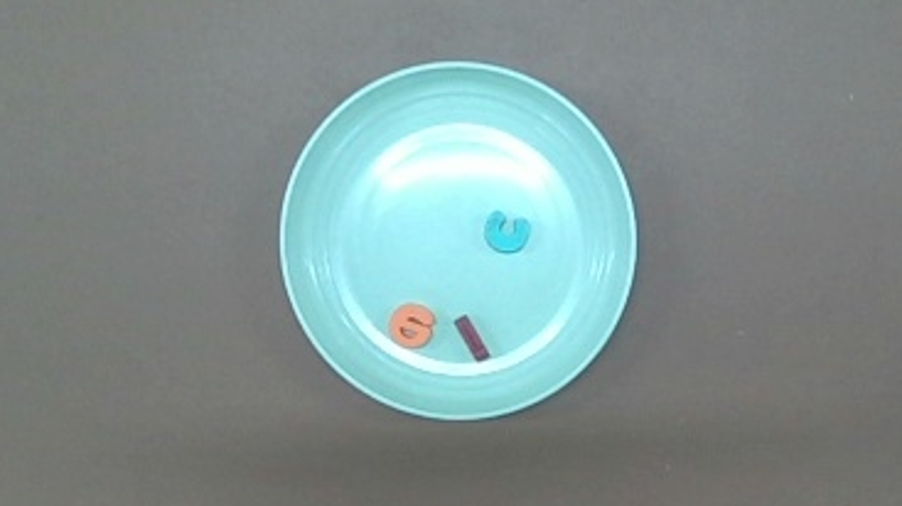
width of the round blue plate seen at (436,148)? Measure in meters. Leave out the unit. 0.196
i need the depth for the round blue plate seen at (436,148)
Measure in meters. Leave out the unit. 0.539
